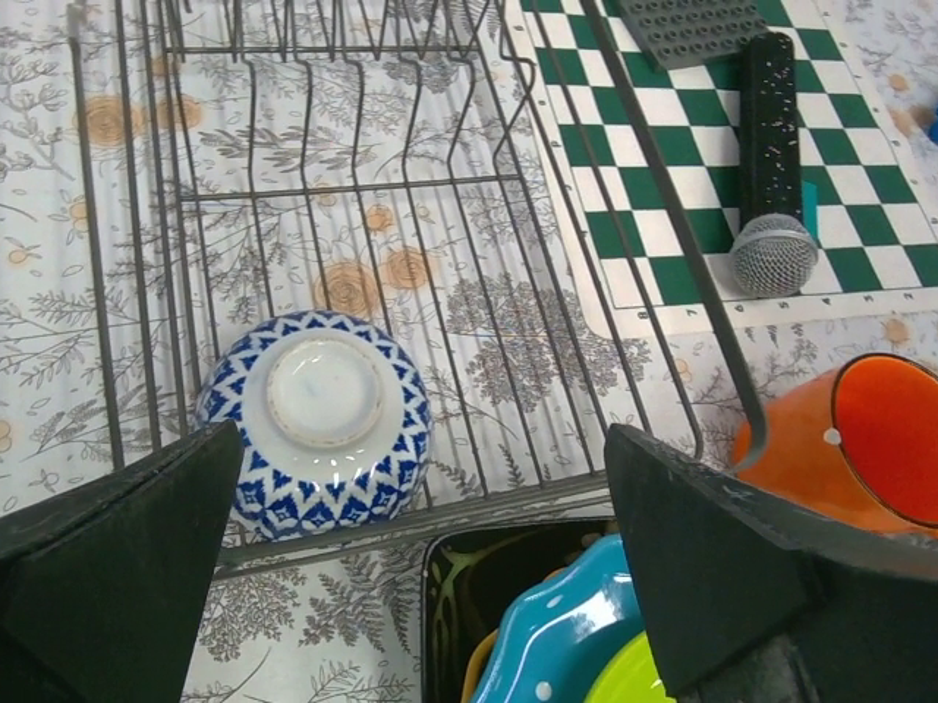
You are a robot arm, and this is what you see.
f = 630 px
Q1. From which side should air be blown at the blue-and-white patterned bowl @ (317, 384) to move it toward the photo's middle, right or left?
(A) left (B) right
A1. A

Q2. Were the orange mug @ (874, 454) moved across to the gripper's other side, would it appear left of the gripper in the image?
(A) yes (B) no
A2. A

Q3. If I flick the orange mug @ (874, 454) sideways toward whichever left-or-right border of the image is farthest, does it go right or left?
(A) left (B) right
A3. A

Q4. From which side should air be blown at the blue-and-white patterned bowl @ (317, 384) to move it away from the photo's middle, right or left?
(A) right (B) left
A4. A

